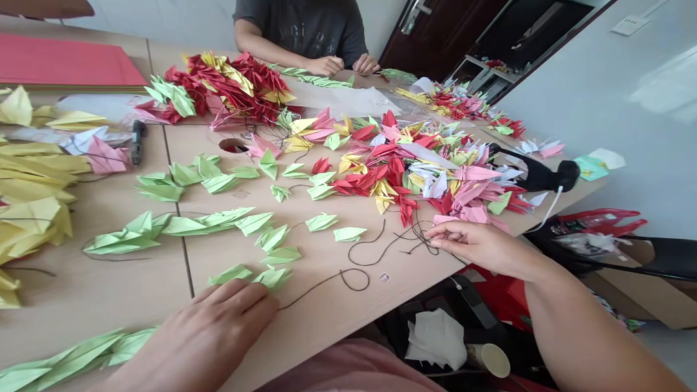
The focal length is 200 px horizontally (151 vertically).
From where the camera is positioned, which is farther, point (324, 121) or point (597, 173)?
point (597, 173)

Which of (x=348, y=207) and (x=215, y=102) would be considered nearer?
(x=348, y=207)

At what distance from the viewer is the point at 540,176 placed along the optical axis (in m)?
0.65

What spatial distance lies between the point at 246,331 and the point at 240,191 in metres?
0.24

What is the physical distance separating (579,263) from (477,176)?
1.10 m

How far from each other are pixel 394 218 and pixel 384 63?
80.06 inches

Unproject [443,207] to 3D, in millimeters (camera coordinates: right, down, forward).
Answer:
(192, 31, 420)

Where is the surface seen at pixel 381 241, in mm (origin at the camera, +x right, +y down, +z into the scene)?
(54, 98, 333)

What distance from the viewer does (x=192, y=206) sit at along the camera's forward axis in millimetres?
276

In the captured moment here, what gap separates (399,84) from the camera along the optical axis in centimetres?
90.4

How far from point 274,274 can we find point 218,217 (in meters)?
0.12

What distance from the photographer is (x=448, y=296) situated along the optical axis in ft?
2.04

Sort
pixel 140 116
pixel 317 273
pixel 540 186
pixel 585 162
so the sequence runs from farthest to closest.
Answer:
pixel 585 162
pixel 540 186
pixel 140 116
pixel 317 273

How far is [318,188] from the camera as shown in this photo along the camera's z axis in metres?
0.35

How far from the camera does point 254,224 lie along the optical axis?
0.851ft

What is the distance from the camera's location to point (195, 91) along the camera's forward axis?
1.287 ft

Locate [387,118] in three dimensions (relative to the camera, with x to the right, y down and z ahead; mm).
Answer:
(101, -266, 529)

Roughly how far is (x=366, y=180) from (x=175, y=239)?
0.969ft

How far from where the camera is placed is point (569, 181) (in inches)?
20.88

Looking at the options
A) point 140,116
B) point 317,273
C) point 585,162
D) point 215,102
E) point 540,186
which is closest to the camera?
point 317,273

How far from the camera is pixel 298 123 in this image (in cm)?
44.0

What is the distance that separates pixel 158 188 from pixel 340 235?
262mm

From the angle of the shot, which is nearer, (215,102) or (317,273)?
(317,273)
